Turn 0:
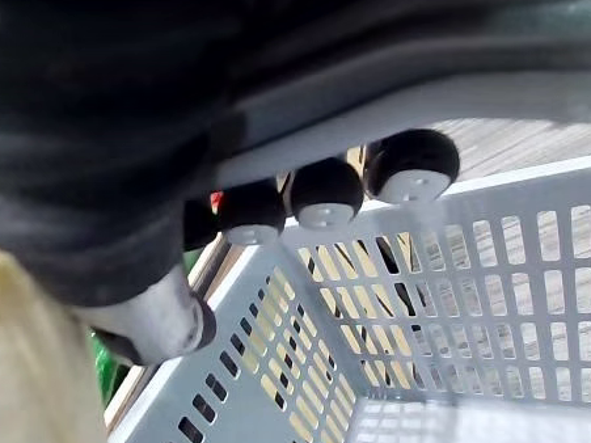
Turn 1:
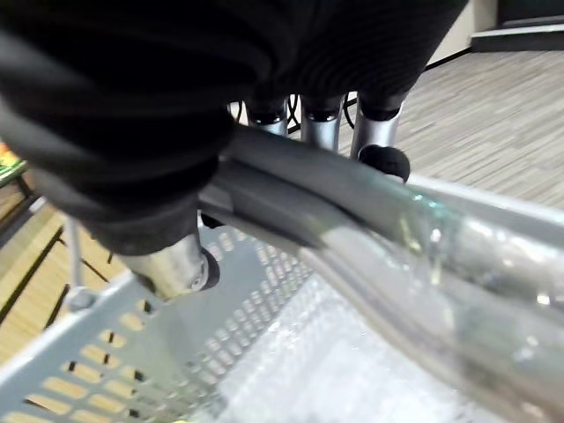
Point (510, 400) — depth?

2.4 in or so.

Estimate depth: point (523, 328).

Point (523, 328) sits about 2.4 in away.

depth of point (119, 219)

Point (119, 219) sits about 2.5 in away.

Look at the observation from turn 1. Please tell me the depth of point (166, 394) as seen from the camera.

Close to 9.5 in.

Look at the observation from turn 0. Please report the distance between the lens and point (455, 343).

That's 11.6 in.

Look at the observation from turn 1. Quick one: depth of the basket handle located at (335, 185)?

Roughly 3.2 in.

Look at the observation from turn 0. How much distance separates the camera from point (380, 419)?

Maybe 13.5 in.

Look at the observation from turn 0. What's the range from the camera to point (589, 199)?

It's about 8.3 in away.

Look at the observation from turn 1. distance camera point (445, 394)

Close to 9.5 in.

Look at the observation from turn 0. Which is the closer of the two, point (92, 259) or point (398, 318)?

That's point (92, 259).

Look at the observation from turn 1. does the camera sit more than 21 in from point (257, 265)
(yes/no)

No

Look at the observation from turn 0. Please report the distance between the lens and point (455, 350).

That's 11.8 in.

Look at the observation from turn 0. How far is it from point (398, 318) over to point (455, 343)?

It's about 1.6 in.

